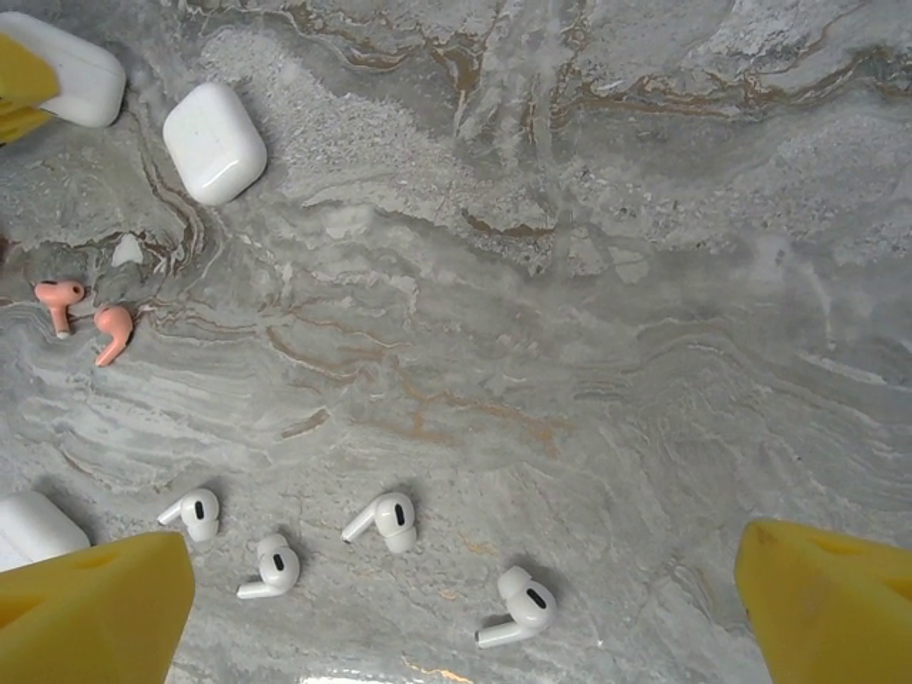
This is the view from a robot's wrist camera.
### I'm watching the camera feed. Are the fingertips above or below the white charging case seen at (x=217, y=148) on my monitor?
In the shot, the fingertips are below the white charging case seen at (x=217, y=148).

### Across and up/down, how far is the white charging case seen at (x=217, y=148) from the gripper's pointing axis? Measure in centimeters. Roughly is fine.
You'd move 11 cm to the left and 4 cm up.

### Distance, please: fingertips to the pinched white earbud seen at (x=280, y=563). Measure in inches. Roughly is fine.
6 in away.

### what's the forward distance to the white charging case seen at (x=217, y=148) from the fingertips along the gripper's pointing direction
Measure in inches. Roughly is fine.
About 8 in, forward only.

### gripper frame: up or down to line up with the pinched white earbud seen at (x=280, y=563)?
You'd move down.

